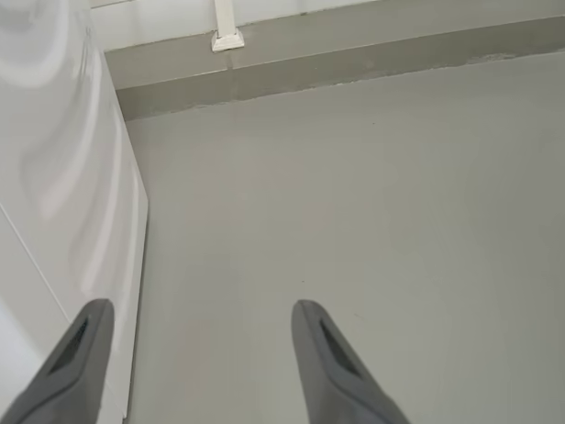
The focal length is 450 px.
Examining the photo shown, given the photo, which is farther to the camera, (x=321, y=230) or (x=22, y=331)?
(x=321, y=230)

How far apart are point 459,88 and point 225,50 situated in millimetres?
533

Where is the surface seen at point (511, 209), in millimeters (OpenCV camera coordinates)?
(334, 1, 754)

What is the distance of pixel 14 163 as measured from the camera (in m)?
0.306

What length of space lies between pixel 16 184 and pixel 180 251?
0.418 metres

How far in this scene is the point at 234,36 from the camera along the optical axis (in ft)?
3.760

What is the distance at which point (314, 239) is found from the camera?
2.364 ft

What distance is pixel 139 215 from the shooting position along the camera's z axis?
2.334 feet

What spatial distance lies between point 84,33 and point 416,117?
663 millimetres

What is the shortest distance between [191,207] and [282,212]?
163 millimetres

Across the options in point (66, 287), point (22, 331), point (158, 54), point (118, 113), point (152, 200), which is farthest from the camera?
point (158, 54)

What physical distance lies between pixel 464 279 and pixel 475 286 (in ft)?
0.053

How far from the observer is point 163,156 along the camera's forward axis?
0.957 meters

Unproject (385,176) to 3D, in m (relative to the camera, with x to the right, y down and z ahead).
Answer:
(0.170, -0.056, 0.837)

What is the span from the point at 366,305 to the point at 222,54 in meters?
0.786

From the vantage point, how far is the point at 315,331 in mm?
96

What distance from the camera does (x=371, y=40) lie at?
1.121m

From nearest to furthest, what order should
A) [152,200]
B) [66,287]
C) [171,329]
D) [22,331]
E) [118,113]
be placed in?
1. [22,331]
2. [66,287]
3. [171,329]
4. [118,113]
5. [152,200]

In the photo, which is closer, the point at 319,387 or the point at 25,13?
the point at 319,387

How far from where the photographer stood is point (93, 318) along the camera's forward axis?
9.1cm

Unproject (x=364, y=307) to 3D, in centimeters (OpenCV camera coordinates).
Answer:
(10.5, 12.6, 61.0)

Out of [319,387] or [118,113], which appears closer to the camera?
[319,387]

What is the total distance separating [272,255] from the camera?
69.8 centimetres
